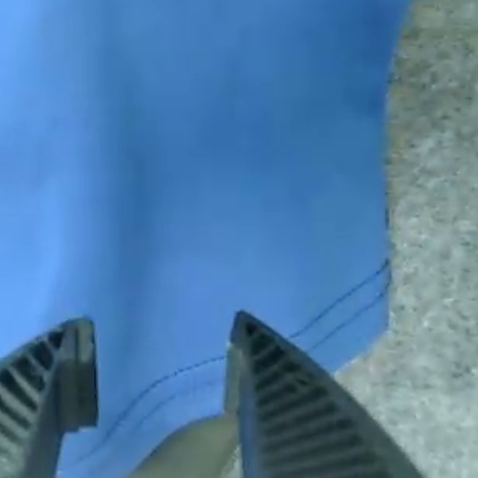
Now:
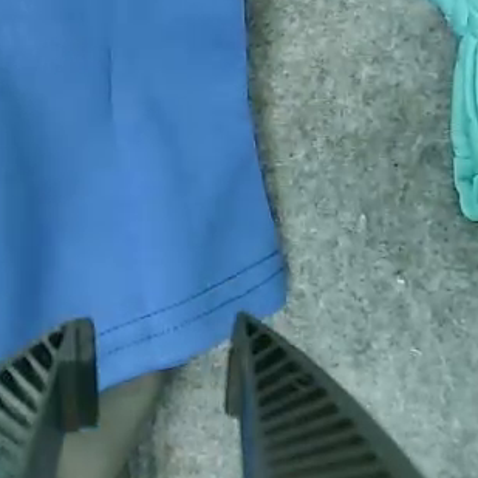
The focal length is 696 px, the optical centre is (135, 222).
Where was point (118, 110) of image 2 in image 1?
[243, 102]
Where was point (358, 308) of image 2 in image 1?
[462, 329]
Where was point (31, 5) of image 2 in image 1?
out of view
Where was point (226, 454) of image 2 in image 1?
hidden
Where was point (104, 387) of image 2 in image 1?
[190, 420]
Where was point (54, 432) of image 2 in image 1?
on the gripper
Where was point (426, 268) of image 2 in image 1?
out of view
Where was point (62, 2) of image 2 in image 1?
out of view
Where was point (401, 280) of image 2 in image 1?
out of view
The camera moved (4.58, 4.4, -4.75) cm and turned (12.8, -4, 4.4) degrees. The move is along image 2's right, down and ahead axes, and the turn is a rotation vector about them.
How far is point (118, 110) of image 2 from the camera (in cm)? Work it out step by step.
In image 1: (243, 102)
Lens distortion: small
Without the rotation = (243, 102) rotated by (-12.8, 4, -4.4) degrees = (288, 248)
Parallax in x = 288 - 118 = 170 px
Pixels from centre = 288 - 135 = 153 px
Depth = (focal length × move right - pixels from centre × move ahead) / parallax = (696 × 4.58 - 153 × (-4.75)) / 170 = (3187.68 - (-726.75)) / 170 = 3914.43 / 170 = 23.0 cm
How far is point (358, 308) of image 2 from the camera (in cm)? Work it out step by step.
In image 1: (462, 329)
Lens distortion: small
Without the rotation = (462, 329) rotated by (-12.8, 4, -4.4) degrees = (560, 473)
Parallax in x = 560 - 358 = 202 px
Pixels from centre = 560 - 135 = 425 px
Depth = (focal length × move right - pixels from centre × move ahead) / parallax = (696 × 4.58 - 425 × (-4.75)) / 202 = (3187.68 - (-2018.75)) / 202 = 5206.43 / 202 = 25.8 cm
